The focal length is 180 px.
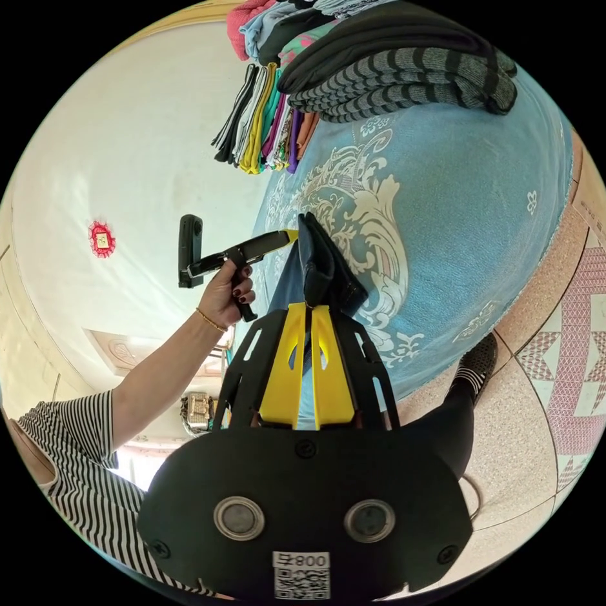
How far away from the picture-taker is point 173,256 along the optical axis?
99.6 centimetres

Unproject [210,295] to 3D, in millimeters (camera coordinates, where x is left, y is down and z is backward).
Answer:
(145, -12, -264)

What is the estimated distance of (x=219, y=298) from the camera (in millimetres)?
264

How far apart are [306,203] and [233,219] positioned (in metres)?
0.780

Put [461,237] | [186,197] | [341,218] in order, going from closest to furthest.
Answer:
1. [461,237]
2. [341,218]
3. [186,197]

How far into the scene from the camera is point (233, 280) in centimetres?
27.1

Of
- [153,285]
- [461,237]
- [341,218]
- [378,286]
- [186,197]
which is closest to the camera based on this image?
[461,237]

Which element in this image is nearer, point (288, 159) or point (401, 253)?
point (401, 253)

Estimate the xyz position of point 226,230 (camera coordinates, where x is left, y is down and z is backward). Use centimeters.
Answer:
(45.3, -43.2, -98.6)

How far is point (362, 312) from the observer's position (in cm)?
18.1

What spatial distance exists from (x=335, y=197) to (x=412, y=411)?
85.4 centimetres

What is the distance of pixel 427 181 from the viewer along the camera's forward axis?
0.112 metres

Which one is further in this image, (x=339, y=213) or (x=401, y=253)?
(x=339, y=213)

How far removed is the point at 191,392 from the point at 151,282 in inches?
86.48

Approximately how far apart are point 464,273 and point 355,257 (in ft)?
0.368

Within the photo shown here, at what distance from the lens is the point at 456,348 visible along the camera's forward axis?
0.236 m

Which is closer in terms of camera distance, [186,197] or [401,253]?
[401,253]

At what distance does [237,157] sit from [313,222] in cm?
35.9

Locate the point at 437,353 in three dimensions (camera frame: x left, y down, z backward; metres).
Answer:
(-0.197, 0.072, -0.216)

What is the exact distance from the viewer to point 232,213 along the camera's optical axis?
36.29 inches

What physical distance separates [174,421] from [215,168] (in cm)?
404.1

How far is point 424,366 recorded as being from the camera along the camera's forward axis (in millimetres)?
237

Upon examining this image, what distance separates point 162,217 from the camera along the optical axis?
2.647ft
